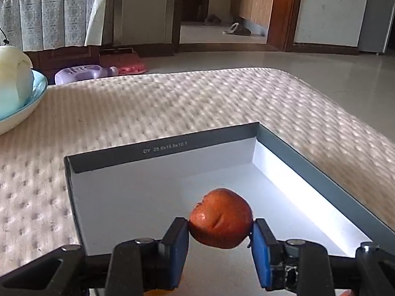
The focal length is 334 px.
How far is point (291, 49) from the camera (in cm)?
261.9
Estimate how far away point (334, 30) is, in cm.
271.0
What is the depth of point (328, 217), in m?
0.235
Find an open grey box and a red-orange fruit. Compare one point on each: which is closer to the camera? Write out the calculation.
Open grey box: at (159, 155), depth ≈ 26.2 cm
Red-orange fruit: at (222, 217), depth ≈ 14.7 cm
Compare the depths: 14.7 < 26.2
Answer: red-orange fruit
